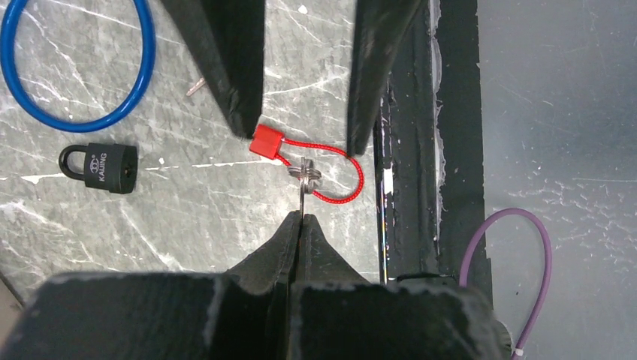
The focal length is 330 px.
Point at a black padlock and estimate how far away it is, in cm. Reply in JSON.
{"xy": [109, 174], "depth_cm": 36.4}
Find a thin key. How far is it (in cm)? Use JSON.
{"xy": [195, 88], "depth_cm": 38.1}
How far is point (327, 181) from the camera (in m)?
0.388
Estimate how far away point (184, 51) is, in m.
0.379
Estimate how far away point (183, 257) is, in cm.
39.9
